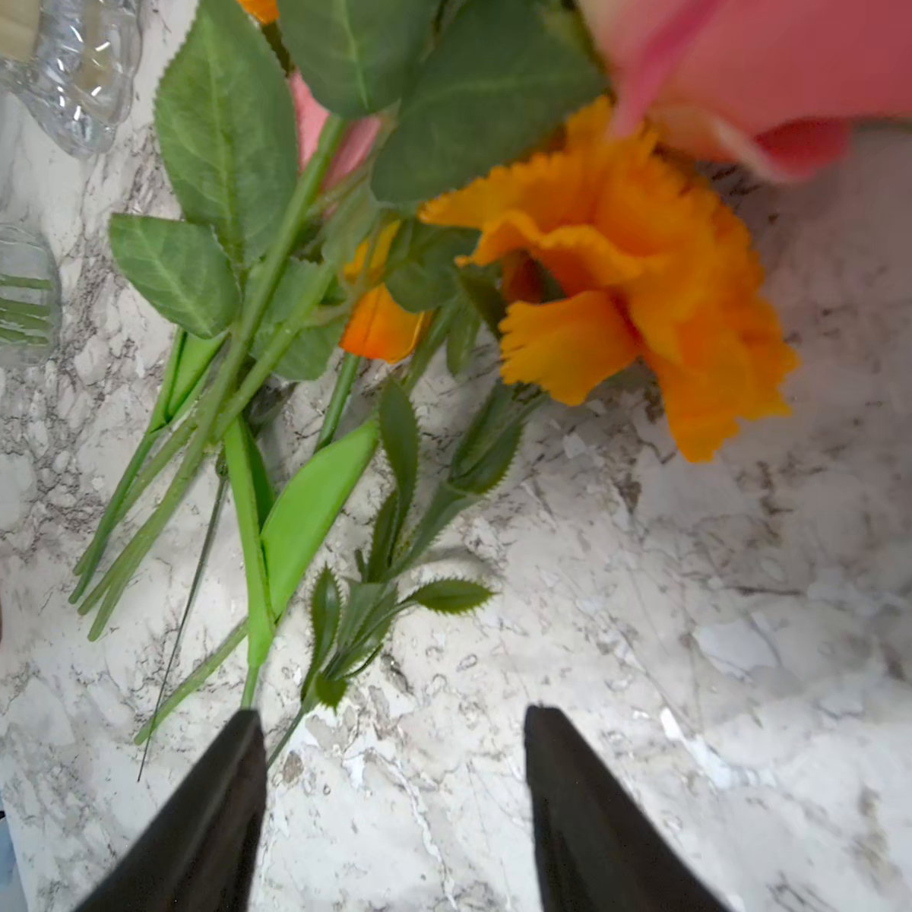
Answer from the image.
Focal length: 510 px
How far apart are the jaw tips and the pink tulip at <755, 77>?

The pink tulip at <755, 77> is 10.7 centimeters away.

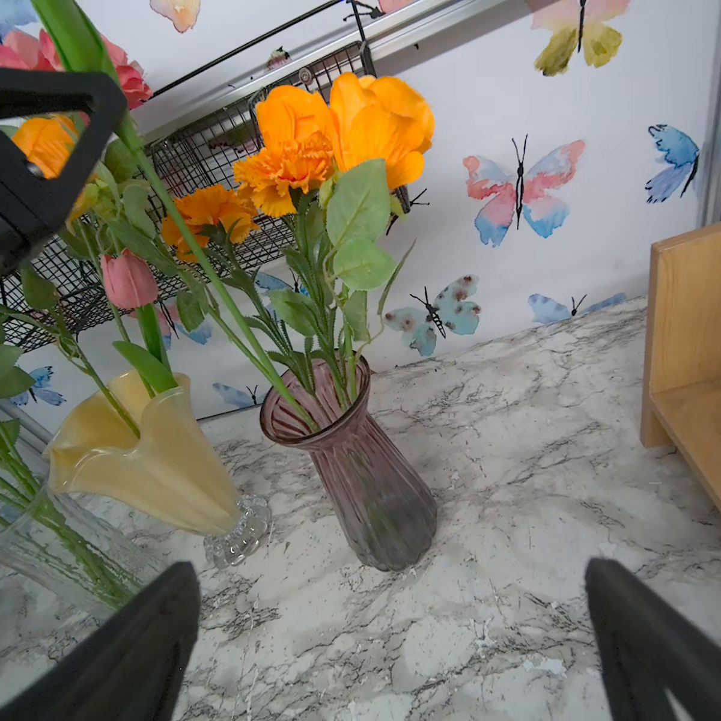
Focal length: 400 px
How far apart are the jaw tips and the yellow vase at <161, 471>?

The yellow vase at <161, 471> is 35.6 centimeters away.

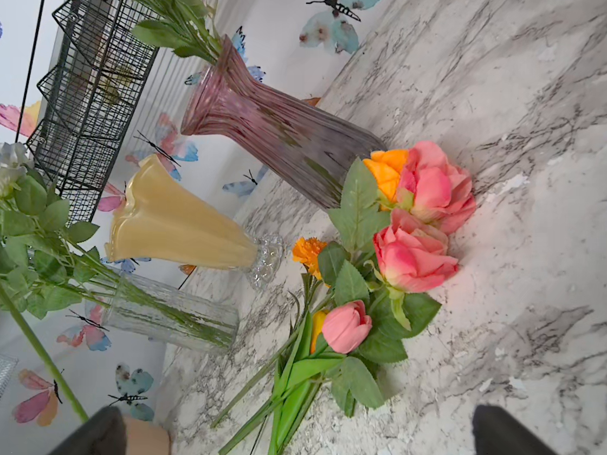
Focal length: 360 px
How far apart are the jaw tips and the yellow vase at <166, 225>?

The yellow vase at <166, 225> is 40.0 centimeters away.

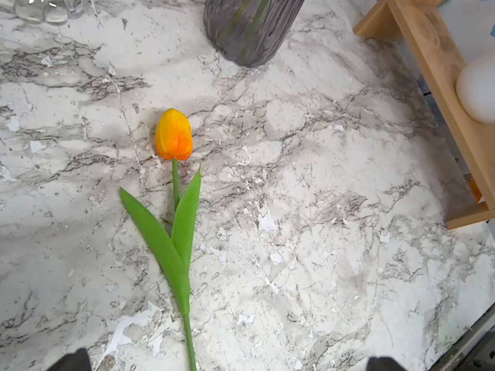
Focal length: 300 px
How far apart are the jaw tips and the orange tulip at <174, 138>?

The orange tulip at <174, 138> is 20.0 centimeters away.

